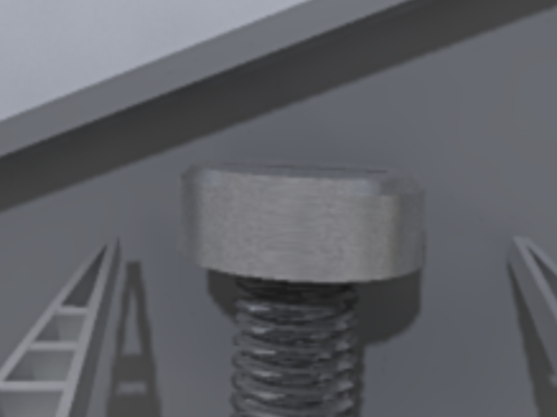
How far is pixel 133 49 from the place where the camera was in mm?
142

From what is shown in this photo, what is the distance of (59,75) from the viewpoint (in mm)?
144

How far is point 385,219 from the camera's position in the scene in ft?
0.34

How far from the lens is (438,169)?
0.442 ft
